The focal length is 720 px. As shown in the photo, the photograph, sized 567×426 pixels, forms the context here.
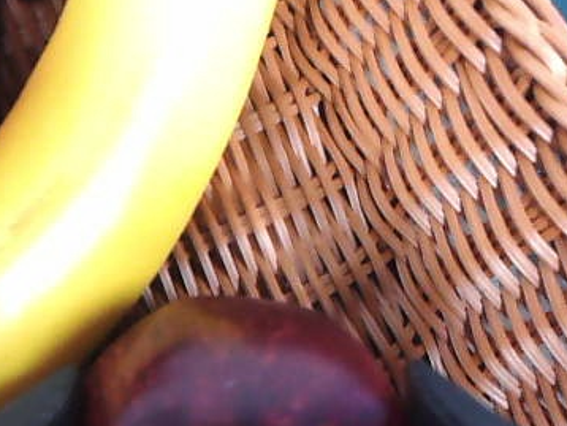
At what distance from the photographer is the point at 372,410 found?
107 millimetres

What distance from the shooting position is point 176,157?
13.5cm

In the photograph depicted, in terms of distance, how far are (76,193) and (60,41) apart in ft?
0.120

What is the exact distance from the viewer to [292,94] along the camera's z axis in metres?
0.188

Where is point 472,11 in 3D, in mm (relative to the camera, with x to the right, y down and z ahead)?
(37, -40, 145)

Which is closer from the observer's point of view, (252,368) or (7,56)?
(252,368)

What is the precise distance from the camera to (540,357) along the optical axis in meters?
0.153

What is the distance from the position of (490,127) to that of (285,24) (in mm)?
68

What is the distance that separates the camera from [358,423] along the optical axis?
0.104 meters

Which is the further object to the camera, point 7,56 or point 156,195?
point 7,56

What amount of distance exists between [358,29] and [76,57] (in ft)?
0.222

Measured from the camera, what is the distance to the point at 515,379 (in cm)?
16.0

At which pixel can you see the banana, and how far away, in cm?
(92, 181), 12.7 cm

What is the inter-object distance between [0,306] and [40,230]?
1.4 cm

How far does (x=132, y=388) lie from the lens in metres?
0.104

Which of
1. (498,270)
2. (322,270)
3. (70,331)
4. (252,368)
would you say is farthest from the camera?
(322,270)

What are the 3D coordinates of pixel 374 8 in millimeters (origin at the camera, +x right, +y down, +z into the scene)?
(21, -46, 164)

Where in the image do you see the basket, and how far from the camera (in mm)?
(471,195), 155 mm

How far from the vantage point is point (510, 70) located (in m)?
0.143
